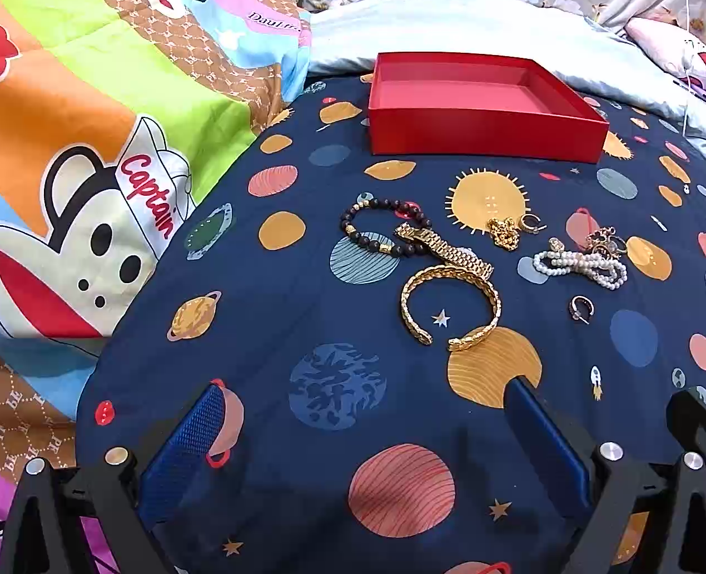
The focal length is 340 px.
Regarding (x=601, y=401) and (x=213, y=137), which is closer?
(x=601, y=401)

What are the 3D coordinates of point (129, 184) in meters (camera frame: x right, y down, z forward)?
(-0.195, -0.088, 0.241)

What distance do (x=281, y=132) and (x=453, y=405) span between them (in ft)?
1.16

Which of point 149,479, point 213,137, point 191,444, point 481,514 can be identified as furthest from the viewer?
point 213,137

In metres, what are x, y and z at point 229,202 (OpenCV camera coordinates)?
(-0.113, -0.076, 0.291)

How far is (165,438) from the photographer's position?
0.253ft

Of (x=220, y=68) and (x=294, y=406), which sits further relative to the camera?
(x=220, y=68)

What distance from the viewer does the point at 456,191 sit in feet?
0.85

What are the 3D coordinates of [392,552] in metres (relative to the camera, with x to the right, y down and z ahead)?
(0.017, 0.119, 0.118)

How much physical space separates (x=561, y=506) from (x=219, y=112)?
41.0cm

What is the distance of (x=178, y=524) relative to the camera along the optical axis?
0.13 m

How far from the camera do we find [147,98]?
0.24 meters

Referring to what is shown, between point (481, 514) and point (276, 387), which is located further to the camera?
point (276, 387)

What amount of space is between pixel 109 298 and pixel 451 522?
0.908 ft

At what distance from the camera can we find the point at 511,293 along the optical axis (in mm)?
198

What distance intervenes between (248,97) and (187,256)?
0.25 meters

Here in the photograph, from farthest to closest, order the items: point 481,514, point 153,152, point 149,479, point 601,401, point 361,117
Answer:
point 361,117 → point 153,152 → point 601,401 → point 481,514 → point 149,479

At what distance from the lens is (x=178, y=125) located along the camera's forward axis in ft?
0.87

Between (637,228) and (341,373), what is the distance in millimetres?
275

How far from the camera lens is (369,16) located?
727mm

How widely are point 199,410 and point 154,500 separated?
0.04m

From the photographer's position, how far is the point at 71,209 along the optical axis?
7.82 inches

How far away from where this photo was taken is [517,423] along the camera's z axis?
0.10 meters
